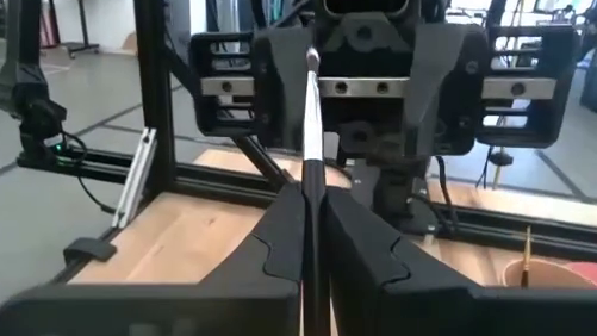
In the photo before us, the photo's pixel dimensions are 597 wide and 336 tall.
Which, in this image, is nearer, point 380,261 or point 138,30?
point 380,261

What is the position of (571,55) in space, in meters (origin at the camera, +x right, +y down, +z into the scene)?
(0.120, -0.050, 0.170)

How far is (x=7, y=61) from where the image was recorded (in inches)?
22.59

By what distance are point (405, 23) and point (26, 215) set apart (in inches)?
87.65

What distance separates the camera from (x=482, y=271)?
1.650ft

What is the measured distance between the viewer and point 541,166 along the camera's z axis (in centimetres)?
299.5

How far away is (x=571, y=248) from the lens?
0.53 meters

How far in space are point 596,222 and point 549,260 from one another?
0.549 feet

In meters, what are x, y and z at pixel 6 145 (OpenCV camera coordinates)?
(-2.004, -0.151, 2.537)

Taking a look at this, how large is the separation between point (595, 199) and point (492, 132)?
3008 mm

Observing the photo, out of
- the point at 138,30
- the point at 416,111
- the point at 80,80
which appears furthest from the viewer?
the point at 80,80

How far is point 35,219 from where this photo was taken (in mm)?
1853

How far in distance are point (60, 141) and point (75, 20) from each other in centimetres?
525.7

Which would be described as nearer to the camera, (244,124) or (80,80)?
(244,124)

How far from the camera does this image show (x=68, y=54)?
16.422ft

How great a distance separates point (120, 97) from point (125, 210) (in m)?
3.59

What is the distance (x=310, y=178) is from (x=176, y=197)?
543 millimetres

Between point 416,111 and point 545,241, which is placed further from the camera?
point 545,241

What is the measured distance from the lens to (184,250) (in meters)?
0.49

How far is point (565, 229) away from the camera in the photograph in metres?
0.57

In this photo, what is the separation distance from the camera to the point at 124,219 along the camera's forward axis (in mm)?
532

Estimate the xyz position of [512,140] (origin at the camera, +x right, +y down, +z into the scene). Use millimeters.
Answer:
(107, -14, 195)

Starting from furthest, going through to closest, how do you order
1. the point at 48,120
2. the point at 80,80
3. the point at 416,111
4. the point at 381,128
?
the point at 80,80 → the point at 48,120 → the point at 381,128 → the point at 416,111
